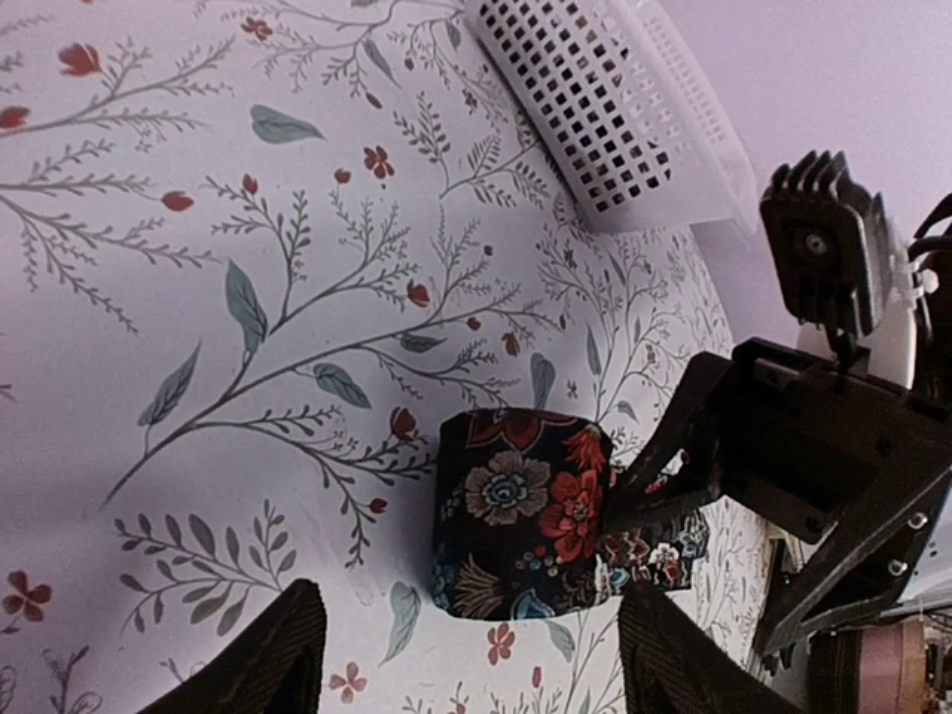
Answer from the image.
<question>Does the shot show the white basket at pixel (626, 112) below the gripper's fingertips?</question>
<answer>No.</answer>
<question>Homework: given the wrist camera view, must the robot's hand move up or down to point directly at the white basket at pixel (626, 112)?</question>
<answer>Up.</answer>
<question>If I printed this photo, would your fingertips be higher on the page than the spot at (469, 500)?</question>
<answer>No.</answer>
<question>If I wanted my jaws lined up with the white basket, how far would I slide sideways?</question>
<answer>Right 0.088 metres.</answer>
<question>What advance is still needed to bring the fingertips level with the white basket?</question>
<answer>Approximately 0.234 metres.</answer>
